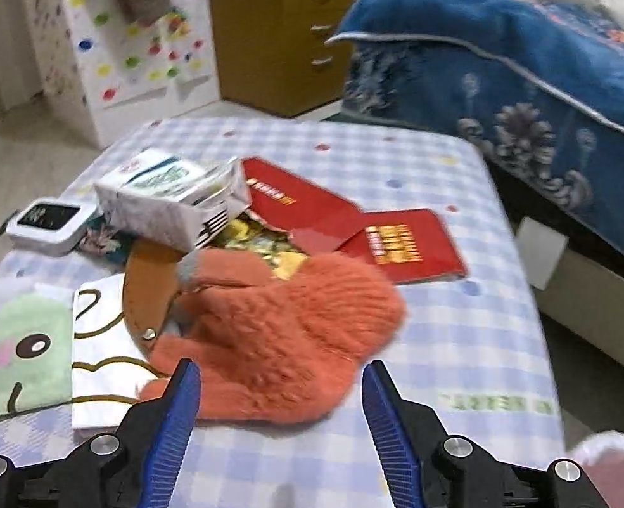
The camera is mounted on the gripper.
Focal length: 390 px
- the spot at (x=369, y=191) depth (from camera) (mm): 349
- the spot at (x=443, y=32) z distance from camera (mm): 451
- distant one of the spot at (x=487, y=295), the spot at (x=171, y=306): spot at (x=487, y=295)
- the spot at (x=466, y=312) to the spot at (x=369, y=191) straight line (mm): 150
